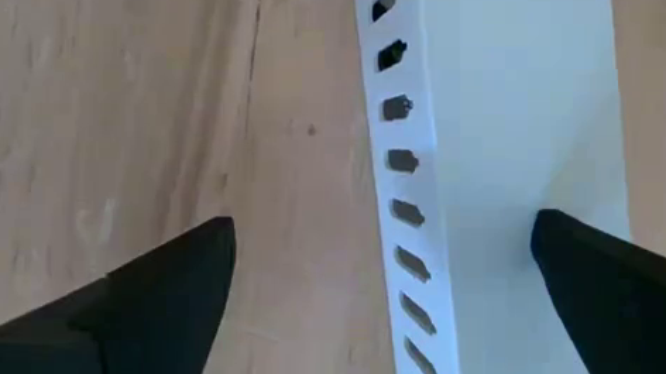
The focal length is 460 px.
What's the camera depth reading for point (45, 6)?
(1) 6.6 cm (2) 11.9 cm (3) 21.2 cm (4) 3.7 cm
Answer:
(2)
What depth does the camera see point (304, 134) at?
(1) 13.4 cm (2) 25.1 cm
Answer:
(1)
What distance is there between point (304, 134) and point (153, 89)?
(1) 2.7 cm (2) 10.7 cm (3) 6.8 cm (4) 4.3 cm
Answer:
(4)
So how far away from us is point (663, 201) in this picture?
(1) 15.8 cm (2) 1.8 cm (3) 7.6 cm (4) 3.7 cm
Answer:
(1)
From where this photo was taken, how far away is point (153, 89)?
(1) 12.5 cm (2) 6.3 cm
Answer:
(1)
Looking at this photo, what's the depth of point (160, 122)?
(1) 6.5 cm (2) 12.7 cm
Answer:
(2)
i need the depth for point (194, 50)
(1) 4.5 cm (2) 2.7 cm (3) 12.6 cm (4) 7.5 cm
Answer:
(3)
